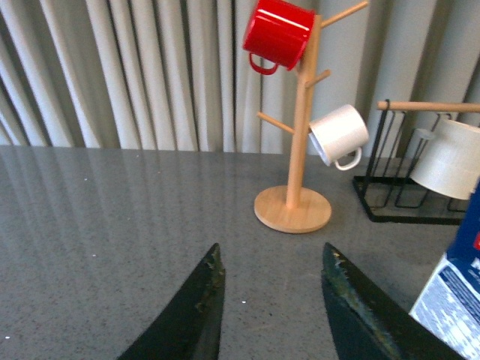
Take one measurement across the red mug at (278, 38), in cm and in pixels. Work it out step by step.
Actual size ≈ 6.9 cm
Endpoints: (247, 28), (305, 48)
Apparent size = √((305 - 247)² + (48 - 28)²) = 61 px
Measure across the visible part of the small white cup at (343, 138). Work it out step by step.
Actual size ≈ 8.6 cm
Endpoints: (317, 152), (366, 127)
Apparent size = √((366 - 317)² + (152 - 127)²) = 55 px
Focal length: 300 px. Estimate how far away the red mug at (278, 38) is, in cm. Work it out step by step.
Distance from the camera = focal length × actual size / apparent size = 300 × 6.9 / 61 = 33.9 cm
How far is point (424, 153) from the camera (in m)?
0.451
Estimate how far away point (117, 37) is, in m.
0.594
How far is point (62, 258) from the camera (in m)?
0.406
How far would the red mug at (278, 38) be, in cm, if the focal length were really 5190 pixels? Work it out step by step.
Distance from the camera = focal length × actual size / apparent size = 5190 × 6.9 / 61 = 587.1 cm
